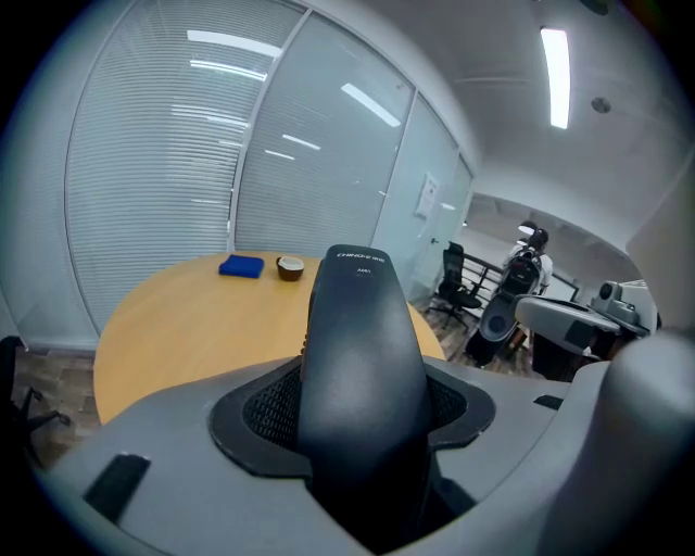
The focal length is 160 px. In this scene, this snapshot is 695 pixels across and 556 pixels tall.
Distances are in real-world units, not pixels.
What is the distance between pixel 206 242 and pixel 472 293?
9.687 ft

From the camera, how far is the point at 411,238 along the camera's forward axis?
1.738 meters

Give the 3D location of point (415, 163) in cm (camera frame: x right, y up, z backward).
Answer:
(60.5, 105.4, -127.6)

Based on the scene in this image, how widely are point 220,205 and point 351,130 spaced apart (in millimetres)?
903

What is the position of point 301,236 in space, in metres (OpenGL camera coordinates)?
(-0.312, 0.266, -1.017)

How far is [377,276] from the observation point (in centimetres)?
10.3

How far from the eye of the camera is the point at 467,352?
4.865 ft

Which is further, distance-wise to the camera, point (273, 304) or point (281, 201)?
point (281, 201)

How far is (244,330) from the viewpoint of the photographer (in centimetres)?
32.1

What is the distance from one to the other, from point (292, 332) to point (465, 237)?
597.1 centimetres

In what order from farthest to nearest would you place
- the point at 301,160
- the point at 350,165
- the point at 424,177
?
the point at 424,177
the point at 350,165
the point at 301,160

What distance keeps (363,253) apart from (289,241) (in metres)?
0.976

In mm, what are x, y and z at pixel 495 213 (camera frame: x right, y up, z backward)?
(4327, 1901, -3726)

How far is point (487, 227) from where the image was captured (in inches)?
158.93

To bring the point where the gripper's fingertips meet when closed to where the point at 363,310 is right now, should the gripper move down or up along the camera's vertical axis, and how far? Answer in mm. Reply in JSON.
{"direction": "up", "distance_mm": 35}

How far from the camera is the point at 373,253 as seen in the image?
0.118 meters

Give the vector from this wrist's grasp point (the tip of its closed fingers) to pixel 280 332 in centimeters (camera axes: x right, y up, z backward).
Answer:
(-16.8, -7.6, -24.3)

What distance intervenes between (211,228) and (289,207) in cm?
44.7

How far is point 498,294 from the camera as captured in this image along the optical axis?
3.810ft

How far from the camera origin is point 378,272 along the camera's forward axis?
106mm

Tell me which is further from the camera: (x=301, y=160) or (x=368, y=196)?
(x=368, y=196)

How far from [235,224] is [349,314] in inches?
37.55

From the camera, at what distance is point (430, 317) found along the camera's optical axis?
83.67 inches

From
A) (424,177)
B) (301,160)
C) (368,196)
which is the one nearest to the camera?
(301,160)

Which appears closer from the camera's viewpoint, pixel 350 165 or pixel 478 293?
pixel 350 165

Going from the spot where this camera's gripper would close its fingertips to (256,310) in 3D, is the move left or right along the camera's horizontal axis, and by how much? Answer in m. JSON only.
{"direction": "left", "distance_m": 0.253}

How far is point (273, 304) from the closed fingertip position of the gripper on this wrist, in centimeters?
39.9
